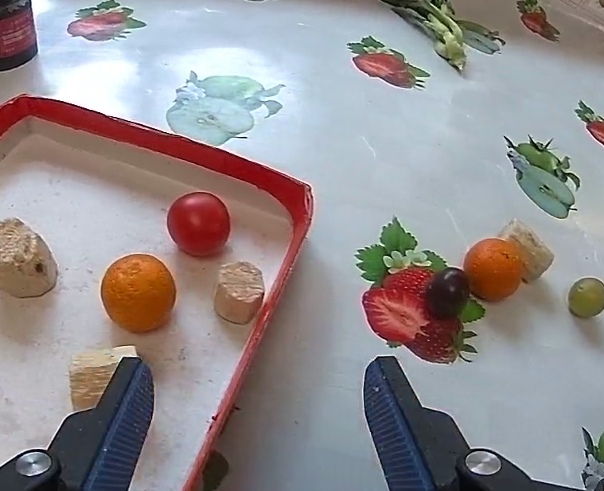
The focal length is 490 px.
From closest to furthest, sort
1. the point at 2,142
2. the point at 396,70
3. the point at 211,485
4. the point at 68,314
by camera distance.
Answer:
the point at 211,485 → the point at 68,314 → the point at 2,142 → the point at 396,70

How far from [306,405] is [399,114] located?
25.2cm

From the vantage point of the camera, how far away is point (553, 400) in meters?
0.242

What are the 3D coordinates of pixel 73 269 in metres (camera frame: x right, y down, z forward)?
(-0.116, 0.012, 0.230)

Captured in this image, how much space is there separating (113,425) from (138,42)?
1.249ft

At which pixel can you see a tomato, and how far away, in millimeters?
(199, 224), 236 millimeters

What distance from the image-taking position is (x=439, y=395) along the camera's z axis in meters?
0.233

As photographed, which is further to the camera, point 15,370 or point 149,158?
point 149,158

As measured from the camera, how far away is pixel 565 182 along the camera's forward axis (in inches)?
14.88

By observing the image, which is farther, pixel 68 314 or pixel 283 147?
pixel 283 147

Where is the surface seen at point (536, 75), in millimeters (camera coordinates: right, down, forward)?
(280, -197, 507)

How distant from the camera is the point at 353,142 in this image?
0.344 meters

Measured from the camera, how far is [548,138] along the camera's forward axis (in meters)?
0.417

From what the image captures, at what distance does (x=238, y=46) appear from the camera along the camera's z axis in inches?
15.90

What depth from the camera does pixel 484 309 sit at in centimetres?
27.3

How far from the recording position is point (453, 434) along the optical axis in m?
0.089

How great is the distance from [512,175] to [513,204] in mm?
35

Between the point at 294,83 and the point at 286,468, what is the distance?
0.953 ft
